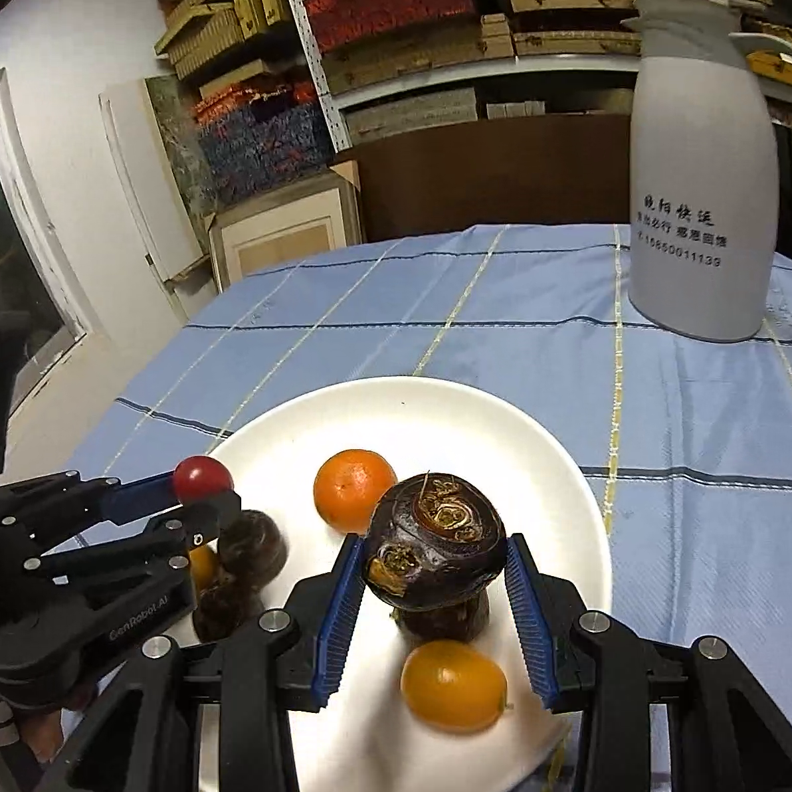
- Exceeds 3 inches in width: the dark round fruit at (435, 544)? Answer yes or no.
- no
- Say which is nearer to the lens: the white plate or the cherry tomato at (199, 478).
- the white plate
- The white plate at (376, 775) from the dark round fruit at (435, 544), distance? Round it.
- 5 inches
